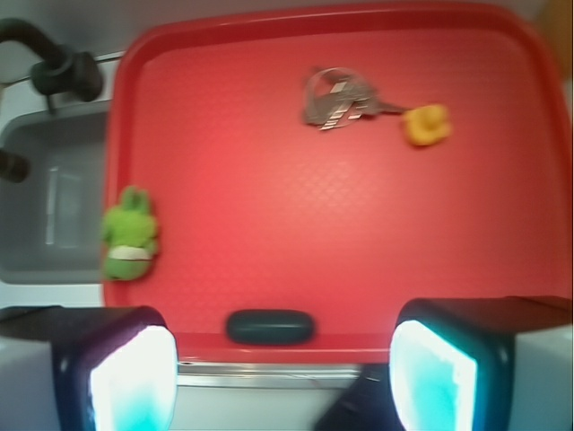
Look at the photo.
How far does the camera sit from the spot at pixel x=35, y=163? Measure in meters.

That's 0.325 meters.

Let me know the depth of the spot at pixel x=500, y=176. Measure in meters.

I'd estimate 0.264 meters.

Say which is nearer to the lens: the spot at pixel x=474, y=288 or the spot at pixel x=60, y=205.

The spot at pixel x=474, y=288 is nearer.

